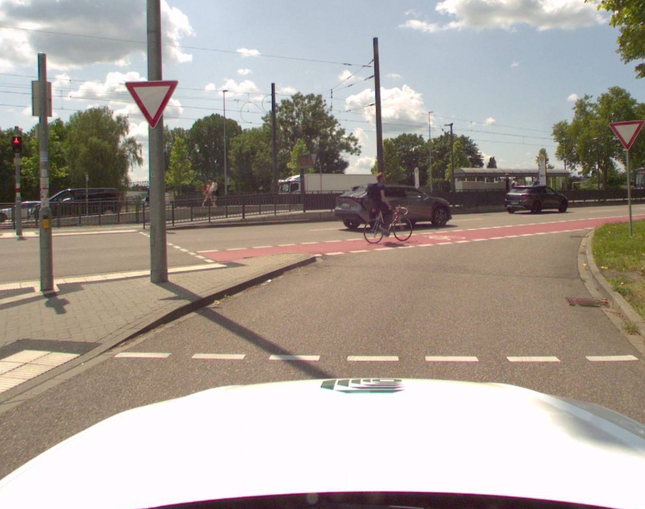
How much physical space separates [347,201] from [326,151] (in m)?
56.5

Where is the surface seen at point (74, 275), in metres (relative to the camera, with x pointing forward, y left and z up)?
(9.43, 4.47, -0.33)

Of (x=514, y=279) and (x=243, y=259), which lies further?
(x=243, y=259)

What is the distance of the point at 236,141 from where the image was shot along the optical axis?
7873cm

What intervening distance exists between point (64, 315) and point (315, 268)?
4.46 m

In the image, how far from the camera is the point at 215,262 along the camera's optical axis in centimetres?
1062

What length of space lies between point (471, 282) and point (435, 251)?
3676 mm

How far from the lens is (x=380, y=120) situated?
24300 mm

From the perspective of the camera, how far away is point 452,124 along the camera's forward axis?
26551 millimetres

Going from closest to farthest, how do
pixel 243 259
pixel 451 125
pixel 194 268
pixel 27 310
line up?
pixel 27 310 < pixel 194 268 < pixel 243 259 < pixel 451 125

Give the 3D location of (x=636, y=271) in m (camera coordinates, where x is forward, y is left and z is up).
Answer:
(7.94, -5.15, -0.28)

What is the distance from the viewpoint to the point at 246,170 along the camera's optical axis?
3032 inches

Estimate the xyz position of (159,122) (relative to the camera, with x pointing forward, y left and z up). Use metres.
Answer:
(7.79, 2.55, 2.06)

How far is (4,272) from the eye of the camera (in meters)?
9.76

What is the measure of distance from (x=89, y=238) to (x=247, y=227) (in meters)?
5.72

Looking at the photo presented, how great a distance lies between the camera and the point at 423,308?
643 cm

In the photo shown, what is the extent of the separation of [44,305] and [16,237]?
37.0 ft

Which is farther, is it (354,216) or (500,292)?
(354,216)

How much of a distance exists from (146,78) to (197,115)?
1096 millimetres

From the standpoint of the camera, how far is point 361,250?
1221 cm

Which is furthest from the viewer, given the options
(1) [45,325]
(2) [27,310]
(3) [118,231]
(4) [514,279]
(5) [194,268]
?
(3) [118,231]

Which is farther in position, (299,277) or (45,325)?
(299,277)

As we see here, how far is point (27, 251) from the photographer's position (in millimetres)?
12809
